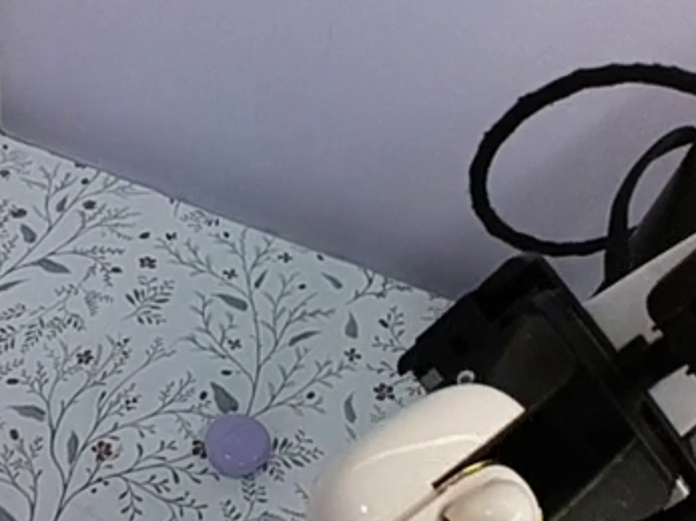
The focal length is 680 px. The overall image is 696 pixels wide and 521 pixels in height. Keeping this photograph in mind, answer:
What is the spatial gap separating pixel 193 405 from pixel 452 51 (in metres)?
0.38

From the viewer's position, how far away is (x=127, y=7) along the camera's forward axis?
25.83 inches

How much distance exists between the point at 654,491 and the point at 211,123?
0.63 m

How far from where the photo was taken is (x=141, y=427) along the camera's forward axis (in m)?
0.49

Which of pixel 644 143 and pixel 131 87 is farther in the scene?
pixel 131 87

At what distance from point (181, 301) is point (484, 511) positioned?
0.51m

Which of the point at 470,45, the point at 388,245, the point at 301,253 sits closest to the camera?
the point at 470,45

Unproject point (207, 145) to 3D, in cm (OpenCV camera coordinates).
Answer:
(-15.3, -12.5, 72.7)

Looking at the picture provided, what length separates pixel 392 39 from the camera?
60.4 centimetres

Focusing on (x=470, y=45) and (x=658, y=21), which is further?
(x=470, y=45)

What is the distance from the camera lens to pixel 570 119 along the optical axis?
59.8cm

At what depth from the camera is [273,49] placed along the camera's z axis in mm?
641

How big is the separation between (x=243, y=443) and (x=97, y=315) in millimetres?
183

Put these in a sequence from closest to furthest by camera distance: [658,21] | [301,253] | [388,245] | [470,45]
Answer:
[658,21] → [470,45] → [301,253] → [388,245]

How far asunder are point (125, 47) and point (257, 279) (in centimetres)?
29.5

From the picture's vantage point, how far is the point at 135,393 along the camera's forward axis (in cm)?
51.0

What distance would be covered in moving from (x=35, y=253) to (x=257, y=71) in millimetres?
279

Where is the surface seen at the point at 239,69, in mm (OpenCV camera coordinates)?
(-109, -192, 663)

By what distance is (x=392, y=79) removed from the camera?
2.055 feet

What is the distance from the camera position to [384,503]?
0.11 meters

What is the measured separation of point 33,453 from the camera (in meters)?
0.45

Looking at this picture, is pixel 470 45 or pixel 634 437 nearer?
pixel 634 437

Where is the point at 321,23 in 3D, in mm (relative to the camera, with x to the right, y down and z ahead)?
(-25, -222, 614)
